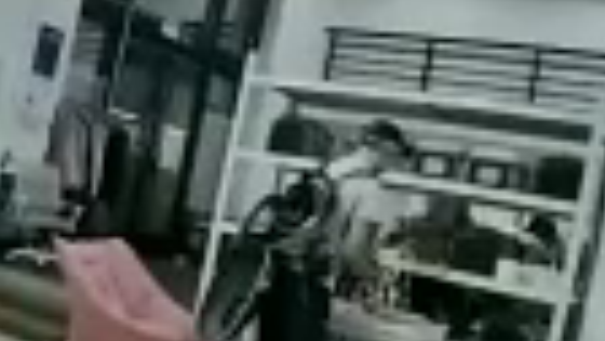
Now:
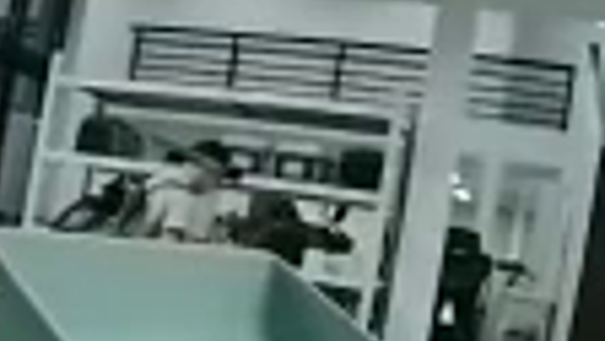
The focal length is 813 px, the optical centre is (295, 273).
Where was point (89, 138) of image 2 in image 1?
[280, 137]
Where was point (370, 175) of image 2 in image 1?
[568, 185]
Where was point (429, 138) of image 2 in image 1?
out of view
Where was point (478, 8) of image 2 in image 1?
out of view
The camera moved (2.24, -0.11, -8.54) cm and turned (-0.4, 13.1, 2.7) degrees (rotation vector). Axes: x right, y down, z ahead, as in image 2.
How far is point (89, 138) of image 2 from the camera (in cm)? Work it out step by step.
In image 1: (280, 137)
Lens distortion: small
Without the rotation = (280, 137) rotated by (0.4, -13.1, -2.7) degrees = (83, 132)
Parallax in x = 83 − 89 = -6 px, too small to triangulate
Estimated depth ≈ 421.7 cm
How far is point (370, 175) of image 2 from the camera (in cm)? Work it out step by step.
In image 1: (568, 185)
Lens distortion: too large to triangulate
Estimated depth ≈ 403.3 cm
